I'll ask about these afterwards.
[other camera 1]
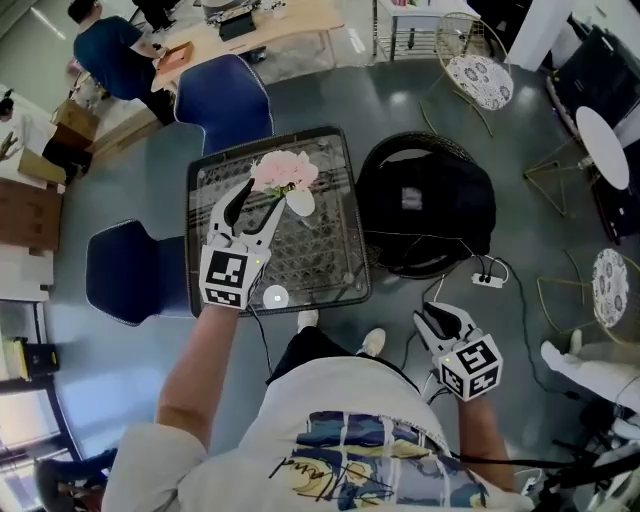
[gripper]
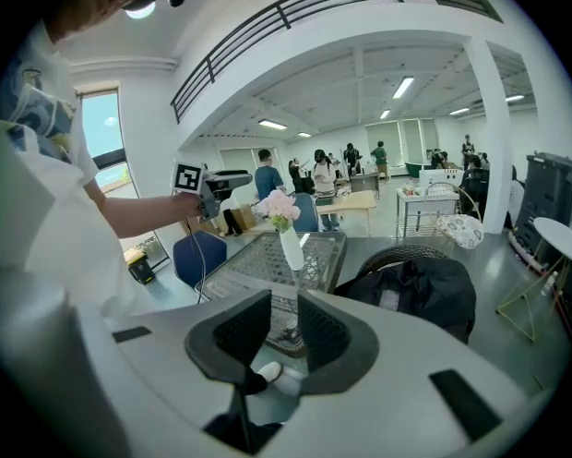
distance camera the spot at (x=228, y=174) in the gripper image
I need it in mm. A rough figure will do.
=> 359
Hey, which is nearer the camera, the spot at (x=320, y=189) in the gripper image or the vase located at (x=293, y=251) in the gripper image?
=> vase located at (x=293, y=251) in the gripper image
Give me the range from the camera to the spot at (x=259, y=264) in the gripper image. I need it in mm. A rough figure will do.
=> 723
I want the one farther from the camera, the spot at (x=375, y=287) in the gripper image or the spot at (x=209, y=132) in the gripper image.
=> spot at (x=209, y=132) in the gripper image
